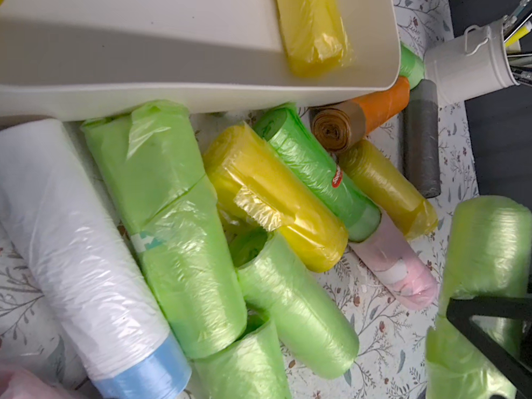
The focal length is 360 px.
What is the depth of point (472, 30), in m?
0.525
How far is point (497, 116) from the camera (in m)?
0.694
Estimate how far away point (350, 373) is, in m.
0.370
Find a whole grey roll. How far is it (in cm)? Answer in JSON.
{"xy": [420, 124], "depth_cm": 47.2}
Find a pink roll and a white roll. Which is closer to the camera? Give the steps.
Pink roll: at (384, 252), depth ≈ 35.8 cm
White roll: at (25, 164), depth ≈ 15.6 cm
Comparison: 15.6 < 35.8
Closer to the camera: white roll
